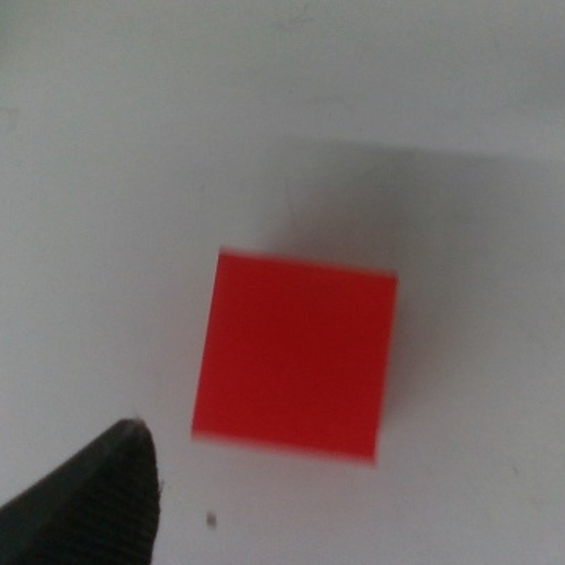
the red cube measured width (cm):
4.9
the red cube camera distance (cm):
18.9
